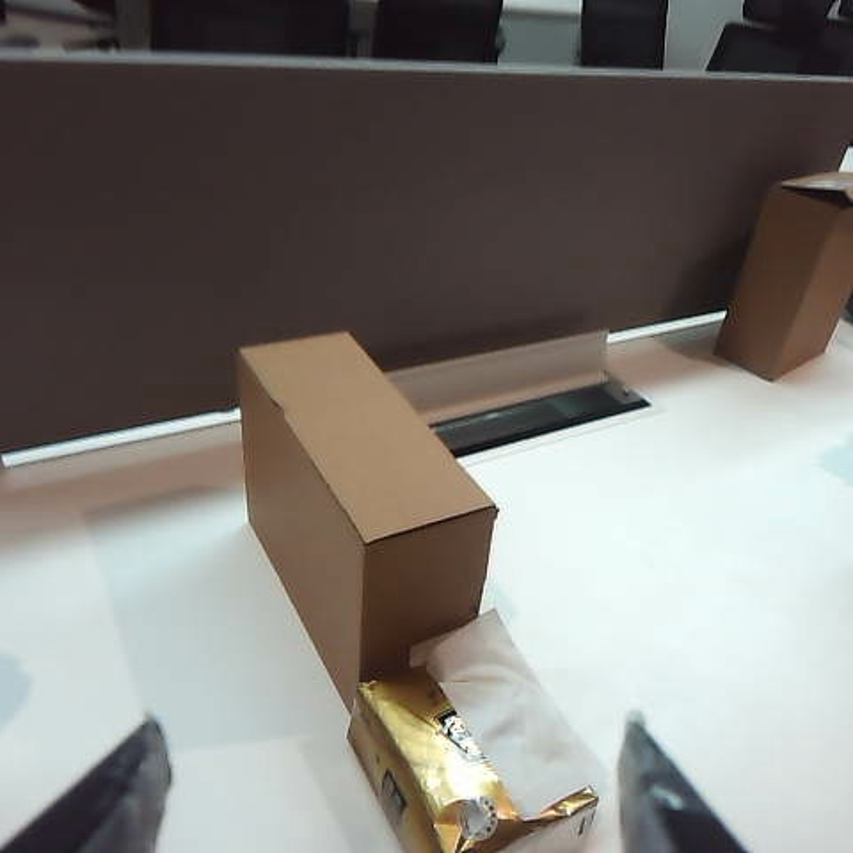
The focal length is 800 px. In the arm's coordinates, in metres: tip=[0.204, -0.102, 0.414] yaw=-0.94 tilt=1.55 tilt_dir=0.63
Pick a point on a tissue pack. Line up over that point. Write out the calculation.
Tissue pack: pixel (466, 756)
Where the gripper would land: below the image
Error right in the image ~ 0.028 m
Error up in the image ~ 0.253 m
Image right, in the arm's axes = (cos(yaw), sin(yaw)) = (cos(-0.94), sin(-0.94)) = (0.590, -0.808)
Image up, in the arm's axes = (-sin(yaw), cos(yaw)) = (0.808, 0.590)
Move = error right * image right + error up * image up = 0.028 * (0.590, -0.808) + 0.253 * (0.808, 0.590) = (0.221, 0.127) m
New position = tip + move = (0.204, -0.102) + (0.221, 0.127) = (0.425, 0.025) m
Distance to move = sqrt(0.221**2 + 0.127**2) = 0.255 m
Lined up already (within 0.02 m)? 0.255 >= 0.02, so no
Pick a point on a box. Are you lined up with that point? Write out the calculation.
Box: pixel (359, 500)
Where the gripper would land: below the image
Error right in the image ~ -0.047 m
Error up in the image ~ 0.335 m
Image right, in the arm's axes = (cos(yaw), sin(yaw)) = (cos(-0.94), sin(-0.94)) = (0.590, -0.808)
Image up, in the arm's axes = (-sin(yaw), cos(yaw)) = (0.808, 0.590)
Move = error right * image right + error up * image up = -0.047 * (0.590, -0.808) + 0.335 * (0.808, 0.590) = (0.243, 0.236) m
New position = tip + move = (0.204, -0.102) + (0.243, 0.236) = (0.447, 0.134) m
Distance to move = sqrt(0.243**2 + 0.236**2) = 0.339 m
Lined up (within 0.02 m)? 0.339 >= 0.02, so no
